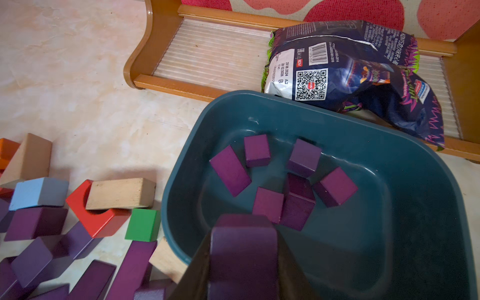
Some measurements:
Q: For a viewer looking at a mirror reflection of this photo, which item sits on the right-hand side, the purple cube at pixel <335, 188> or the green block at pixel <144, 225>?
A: the green block
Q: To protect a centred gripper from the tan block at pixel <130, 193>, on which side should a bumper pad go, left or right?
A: left
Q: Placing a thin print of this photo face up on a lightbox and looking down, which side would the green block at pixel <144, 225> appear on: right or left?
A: left
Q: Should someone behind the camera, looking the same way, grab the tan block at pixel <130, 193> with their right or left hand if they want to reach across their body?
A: right
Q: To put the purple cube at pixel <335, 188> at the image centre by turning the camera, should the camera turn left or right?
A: right
